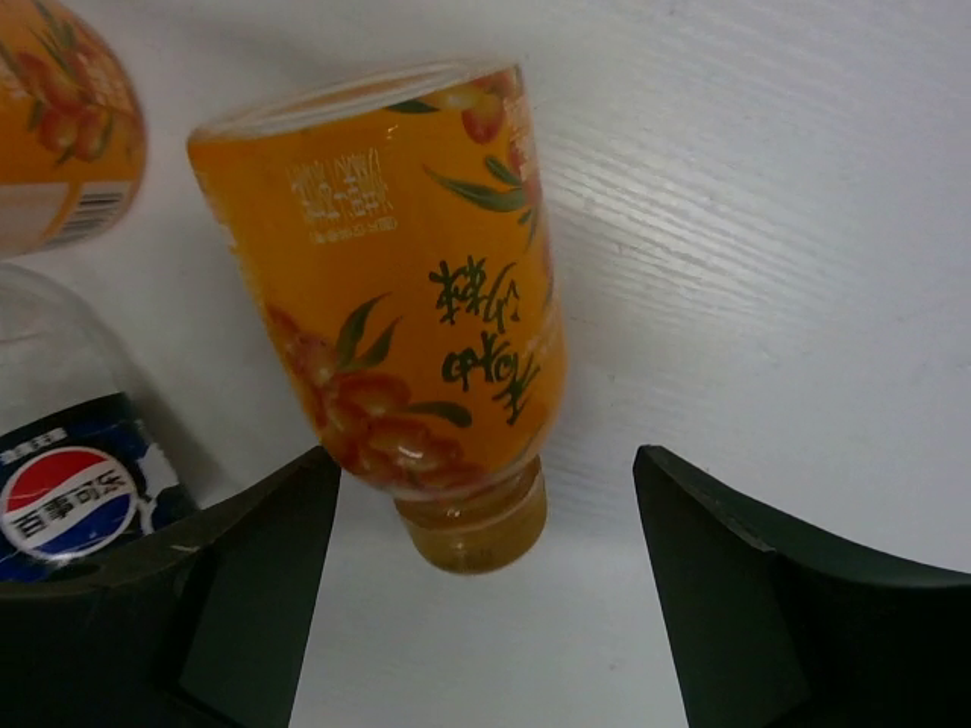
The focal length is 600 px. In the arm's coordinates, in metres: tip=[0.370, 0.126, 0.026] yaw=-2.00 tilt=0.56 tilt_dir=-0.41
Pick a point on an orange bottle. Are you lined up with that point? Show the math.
Orange bottle: at (375, 197)
Going straight down, the gripper lands at: (484, 461)
Gap right in the picture ≈ -0.015 m
Gap up in the picture ≈ 0.064 m
Picture right, in the arm's axes = (cos(yaw), sin(yaw)) = (cos(-2.00), sin(-2.00)) = (-0.416, -0.909)
Picture up, in the arm's axes = (-sin(yaw), cos(yaw)) = (0.909, -0.416)
Move = gap right · picture right + gap up · picture up = -0.015 · (-0.416, -0.909) + 0.064 · (0.909, -0.416) = (0.064, -0.013) m
Target = tip + move = (0.370, 0.126) + (0.064, -0.013) = (0.434, 0.113) m
Length of the move = √(0.064² + (-0.013)²) = 0.065 m
Lined up (within 0.02 m)? 0.065 ≥ 0.02, so no
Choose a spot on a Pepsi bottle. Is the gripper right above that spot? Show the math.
Pepsi bottle: at (88, 484)
Going straight down, the gripper lands at: (484, 461)
Gap right in the picture ≈ -0.095 m
Gap up in the picture ≈ -0.002 m
Picture right, in the arm's axes = (cos(yaw), sin(yaw)) = (cos(-2.00), sin(-2.00)) = (-0.416, -0.909)
Picture up, in the arm's axes = (-sin(yaw), cos(yaw)) = (0.909, -0.416)
Move = gap right · picture right + gap up · picture up = -0.095 · (-0.416, -0.909) + (-0.002) · (0.909, -0.416) = (0.038, 0.087) m
Target = tip + move = (0.370, 0.126) + (0.038, 0.087) = (0.408, 0.213) m
Length of the move = √(0.038² + 0.087²) = 0.095 m
Lined up (within 0.02 m)? 0.095 ≥ 0.02, so no
